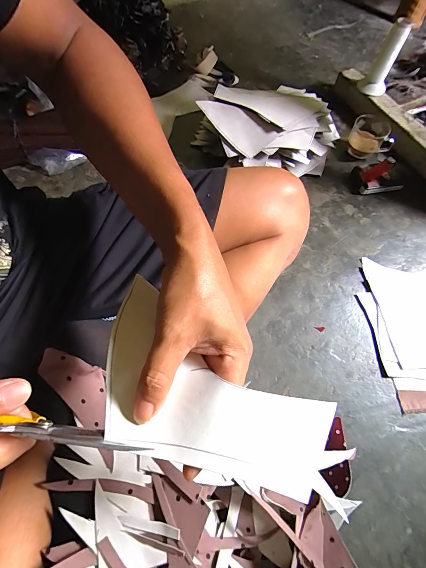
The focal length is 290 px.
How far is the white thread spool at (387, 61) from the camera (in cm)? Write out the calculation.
Edges: (410, 23), (366, 95)
Actual size ≈ 18.2 cm
Apparent size = √((410 − 366)² + (95 − 23)²) = 84 px
Distance = focal length × actual size ÷ apparent size = 290 × 18.2 ÷ 84 = 62.8 cm
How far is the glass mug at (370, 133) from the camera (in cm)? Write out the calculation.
Edges: (347, 140), (394, 140)
Actual size ≈ 10.4 cm
Apparent size = 394 − 347 = 47 px
Distance = focal length × actual size ÷ apparent size = 290 × 10.4 ÷ 47 = 64.2 cm
